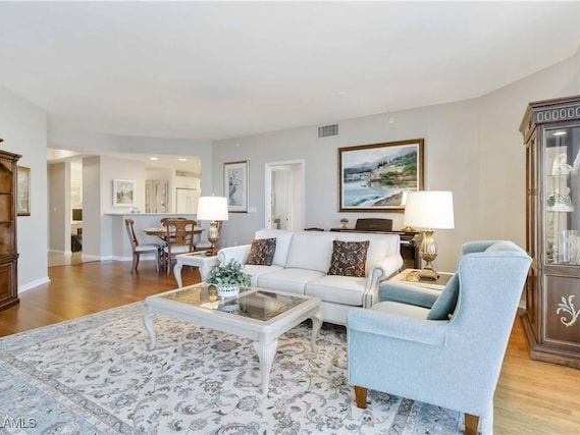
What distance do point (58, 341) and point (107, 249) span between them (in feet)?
17.6

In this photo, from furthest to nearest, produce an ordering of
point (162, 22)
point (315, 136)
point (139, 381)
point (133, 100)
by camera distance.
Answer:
point (315, 136) > point (133, 100) > point (162, 22) > point (139, 381)

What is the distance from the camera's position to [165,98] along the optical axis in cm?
442

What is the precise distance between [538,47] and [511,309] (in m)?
2.85

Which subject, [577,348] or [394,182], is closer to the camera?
[577,348]

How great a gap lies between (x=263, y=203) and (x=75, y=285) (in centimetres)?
344

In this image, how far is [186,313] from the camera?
7.83 feet

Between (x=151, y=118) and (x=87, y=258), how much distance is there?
424cm

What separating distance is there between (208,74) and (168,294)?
245 centimetres

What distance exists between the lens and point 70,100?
14.7 ft

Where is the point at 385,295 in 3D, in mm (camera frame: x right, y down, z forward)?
(755, 618, 2522)

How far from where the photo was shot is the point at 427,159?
4.74 metres

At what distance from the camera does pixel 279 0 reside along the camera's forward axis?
231 centimetres

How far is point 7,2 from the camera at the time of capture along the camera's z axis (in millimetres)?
2352

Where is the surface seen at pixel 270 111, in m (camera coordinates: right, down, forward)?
(-0.30, -1.67, 5.04)

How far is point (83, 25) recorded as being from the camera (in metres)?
2.64

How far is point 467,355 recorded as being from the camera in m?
1.58

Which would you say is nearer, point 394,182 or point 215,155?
point 394,182

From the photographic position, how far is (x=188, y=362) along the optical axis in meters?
2.44

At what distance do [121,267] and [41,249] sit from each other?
67.5 inches

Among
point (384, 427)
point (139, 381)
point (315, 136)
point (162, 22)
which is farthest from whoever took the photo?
point (315, 136)

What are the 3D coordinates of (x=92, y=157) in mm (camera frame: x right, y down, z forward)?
(-4725, -1439, 7687)

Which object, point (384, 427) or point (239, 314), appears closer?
point (384, 427)
